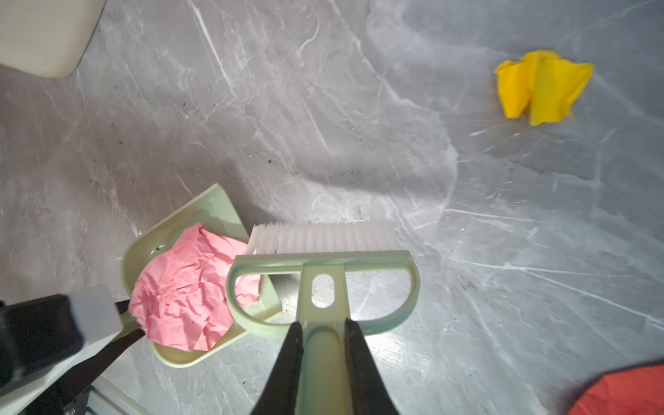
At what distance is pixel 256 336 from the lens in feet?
0.826

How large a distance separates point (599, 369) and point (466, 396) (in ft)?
0.307

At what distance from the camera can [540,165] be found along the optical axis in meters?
0.183

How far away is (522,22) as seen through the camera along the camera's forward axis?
0.188 meters

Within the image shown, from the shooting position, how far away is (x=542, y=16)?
0.184 metres

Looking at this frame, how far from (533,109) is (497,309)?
147 millimetres

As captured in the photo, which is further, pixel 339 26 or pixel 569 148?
pixel 339 26

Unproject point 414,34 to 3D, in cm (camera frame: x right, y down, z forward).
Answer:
(8.2, -14.0, 21.0)

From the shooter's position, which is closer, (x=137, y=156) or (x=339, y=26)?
(x=339, y=26)

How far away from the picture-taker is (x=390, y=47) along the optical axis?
0.216m

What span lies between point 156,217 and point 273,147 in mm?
178

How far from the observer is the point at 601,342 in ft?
0.561

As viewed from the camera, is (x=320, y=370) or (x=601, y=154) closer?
(x=320, y=370)

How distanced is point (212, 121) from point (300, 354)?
0.876ft

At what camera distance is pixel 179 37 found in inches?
11.29

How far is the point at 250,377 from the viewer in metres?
0.253

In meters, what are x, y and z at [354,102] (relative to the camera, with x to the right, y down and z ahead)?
(0.029, -0.088, 0.225)
